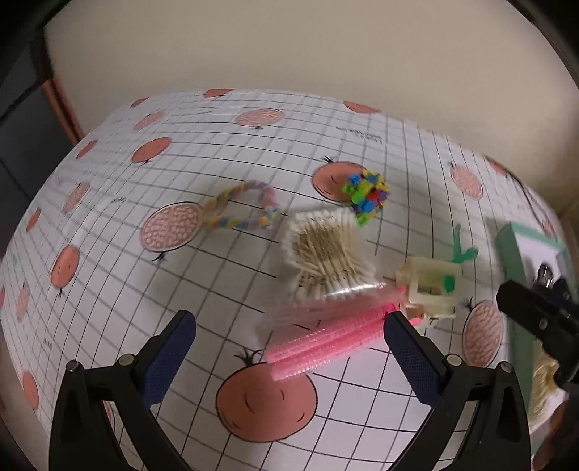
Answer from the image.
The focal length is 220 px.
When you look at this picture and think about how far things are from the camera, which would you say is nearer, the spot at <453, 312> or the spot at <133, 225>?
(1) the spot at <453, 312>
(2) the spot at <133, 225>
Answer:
(1) the spot at <453, 312>
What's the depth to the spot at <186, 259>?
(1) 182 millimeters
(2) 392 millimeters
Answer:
(1) 182 millimeters
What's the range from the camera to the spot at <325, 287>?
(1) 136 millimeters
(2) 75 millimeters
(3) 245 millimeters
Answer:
(1) 136 millimeters
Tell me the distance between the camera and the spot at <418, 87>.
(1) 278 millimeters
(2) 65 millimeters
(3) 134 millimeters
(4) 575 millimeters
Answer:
(1) 278 millimeters
